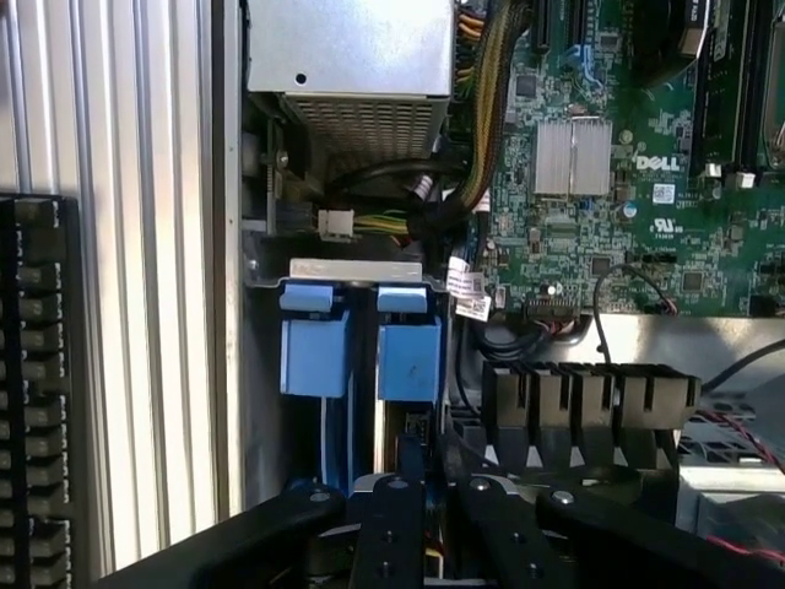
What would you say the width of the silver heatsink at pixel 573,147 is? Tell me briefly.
The silver heatsink at pixel 573,147 is roughly 4 cm across.
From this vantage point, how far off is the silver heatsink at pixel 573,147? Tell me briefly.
The camera is separated from the silver heatsink at pixel 573,147 by 29 cm.
